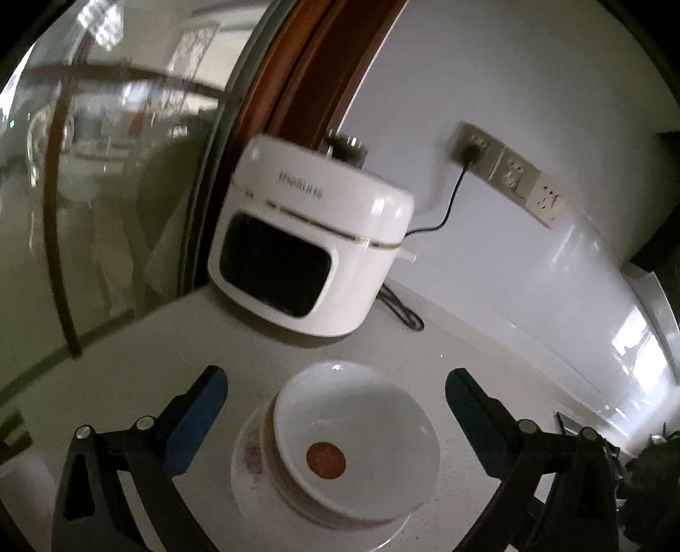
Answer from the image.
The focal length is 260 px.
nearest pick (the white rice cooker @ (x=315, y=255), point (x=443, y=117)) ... white rice cooker @ (x=315, y=255)
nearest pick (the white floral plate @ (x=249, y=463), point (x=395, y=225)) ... white floral plate @ (x=249, y=463)
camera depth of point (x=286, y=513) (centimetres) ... 12.3
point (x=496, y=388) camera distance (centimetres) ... 40.9
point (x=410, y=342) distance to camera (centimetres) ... 42.7
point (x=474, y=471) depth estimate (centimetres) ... 23.4
